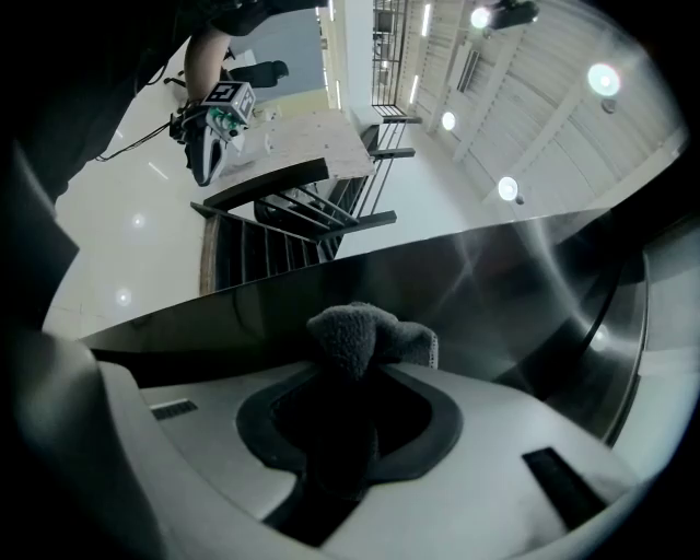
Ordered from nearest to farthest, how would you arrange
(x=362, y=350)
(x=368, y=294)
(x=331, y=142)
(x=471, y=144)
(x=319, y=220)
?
(x=362, y=350)
(x=368, y=294)
(x=331, y=142)
(x=319, y=220)
(x=471, y=144)

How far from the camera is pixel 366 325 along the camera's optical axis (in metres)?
0.097

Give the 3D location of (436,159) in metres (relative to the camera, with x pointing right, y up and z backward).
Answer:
(2.369, 3.220, -3.718)

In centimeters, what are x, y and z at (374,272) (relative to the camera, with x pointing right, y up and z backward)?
(1.8, 0.1, -13.1)

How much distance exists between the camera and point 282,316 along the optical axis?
0.407 feet

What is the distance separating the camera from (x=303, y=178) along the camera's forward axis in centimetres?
128.2

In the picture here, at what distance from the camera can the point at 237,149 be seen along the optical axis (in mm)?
1232

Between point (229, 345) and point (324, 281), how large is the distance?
0.105 m

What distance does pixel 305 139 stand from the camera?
64.16 inches

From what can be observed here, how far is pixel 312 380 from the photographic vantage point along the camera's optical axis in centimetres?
7.7

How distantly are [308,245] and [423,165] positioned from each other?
12.217 feet

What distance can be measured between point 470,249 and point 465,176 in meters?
5.345

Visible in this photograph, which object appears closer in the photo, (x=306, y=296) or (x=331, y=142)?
(x=306, y=296)

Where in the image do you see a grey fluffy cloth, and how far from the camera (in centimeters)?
(361, 329), 9.6 centimeters

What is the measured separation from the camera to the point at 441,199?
342.0cm

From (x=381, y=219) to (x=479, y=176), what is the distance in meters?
3.752

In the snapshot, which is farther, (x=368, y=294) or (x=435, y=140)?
(x=435, y=140)

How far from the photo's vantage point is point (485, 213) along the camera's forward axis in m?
3.358
